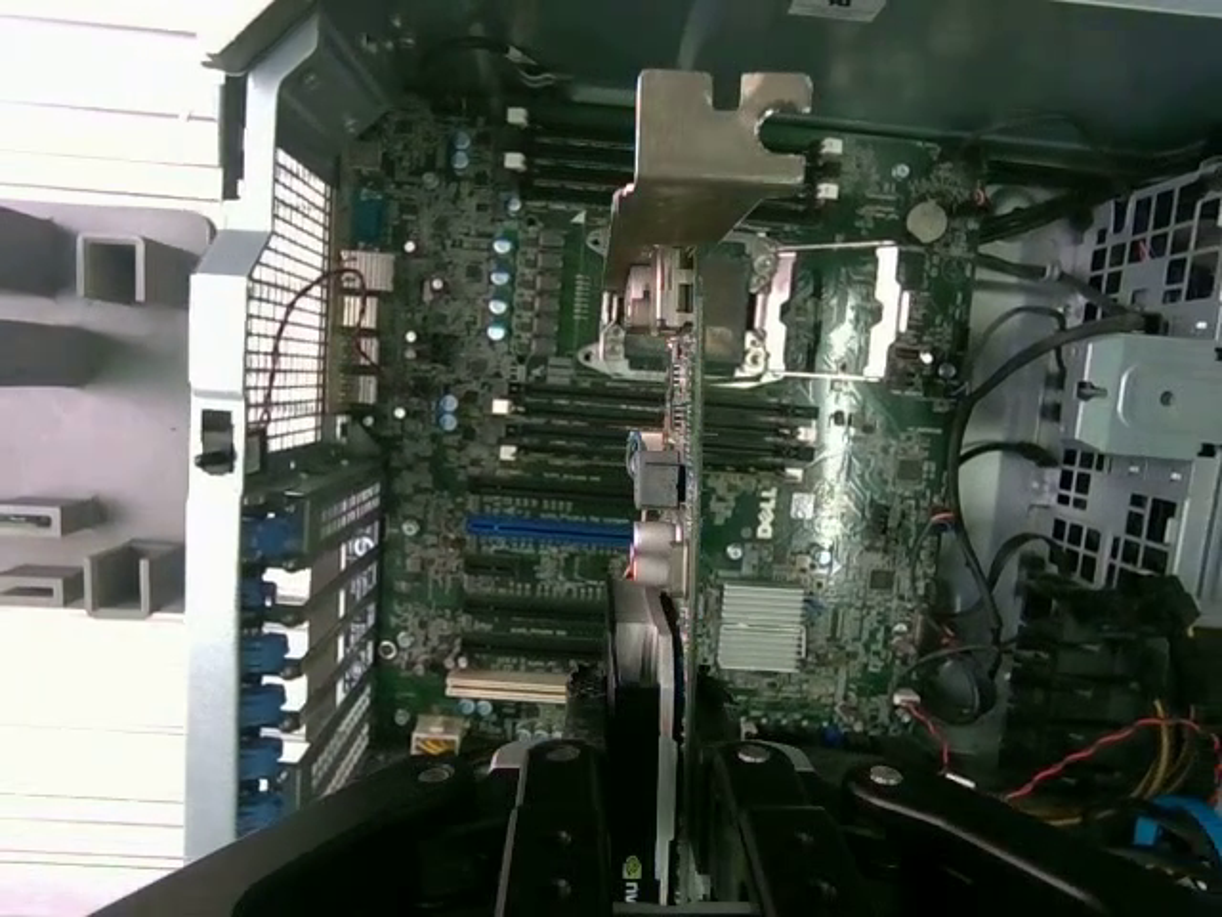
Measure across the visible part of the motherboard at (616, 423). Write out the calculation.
Real span ≈ 29.3 cm
Edges: (366, 427), (948, 420)
Apparent span = √((948 − 366)² + (427 − 420)²) = 582 px
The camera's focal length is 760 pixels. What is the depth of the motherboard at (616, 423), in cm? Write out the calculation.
Depth = focal length × real span ÷ apparent span = 760 × 29.3 ÷ 582 = 38.3 cm
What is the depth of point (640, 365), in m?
0.371
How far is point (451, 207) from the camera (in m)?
0.362
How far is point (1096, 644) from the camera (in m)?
0.320
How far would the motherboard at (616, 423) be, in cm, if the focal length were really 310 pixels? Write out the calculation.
Depth = focal length × real span ÷ apparent span = 310 × 29.3 ÷ 582 = 15.6 cm
